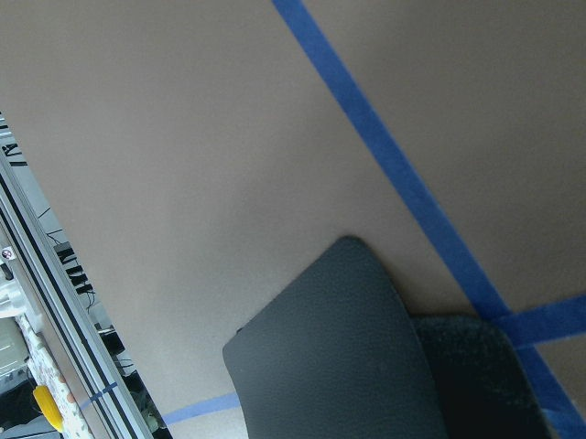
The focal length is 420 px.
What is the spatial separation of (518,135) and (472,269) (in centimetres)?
4.3

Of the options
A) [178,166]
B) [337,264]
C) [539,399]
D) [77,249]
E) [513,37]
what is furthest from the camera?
[77,249]

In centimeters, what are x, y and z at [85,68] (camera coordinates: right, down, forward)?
(-13.9, -10.1, 28.3)

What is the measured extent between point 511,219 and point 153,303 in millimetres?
294

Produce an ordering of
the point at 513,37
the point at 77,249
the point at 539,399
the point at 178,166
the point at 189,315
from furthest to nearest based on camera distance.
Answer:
the point at 77,249 > the point at 189,315 > the point at 178,166 > the point at 539,399 > the point at 513,37

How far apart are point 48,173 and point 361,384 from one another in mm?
396

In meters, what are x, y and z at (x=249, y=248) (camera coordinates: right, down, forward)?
(-0.022, 0.015, 0.215)

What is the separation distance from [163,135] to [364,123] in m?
0.139

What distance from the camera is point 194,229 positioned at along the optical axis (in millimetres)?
250

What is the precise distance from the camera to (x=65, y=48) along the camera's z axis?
0.295 meters

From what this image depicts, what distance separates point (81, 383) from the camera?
926 mm

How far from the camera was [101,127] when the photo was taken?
0.977 feet

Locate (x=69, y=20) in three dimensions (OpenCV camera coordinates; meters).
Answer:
(-0.147, -0.130, 0.276)

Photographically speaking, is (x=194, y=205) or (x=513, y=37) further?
(x=194, y=205)

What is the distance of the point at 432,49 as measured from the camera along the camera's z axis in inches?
4.57

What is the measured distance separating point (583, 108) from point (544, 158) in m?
0.014

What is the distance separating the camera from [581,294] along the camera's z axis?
0.110 metres

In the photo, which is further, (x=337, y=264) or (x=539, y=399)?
(x=337, y=264)

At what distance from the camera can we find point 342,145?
150mm

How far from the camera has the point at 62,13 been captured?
0.279m

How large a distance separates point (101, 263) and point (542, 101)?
1.310 ft

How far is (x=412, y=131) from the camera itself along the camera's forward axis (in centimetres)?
12.9

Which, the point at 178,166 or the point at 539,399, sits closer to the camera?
the point at 539,399
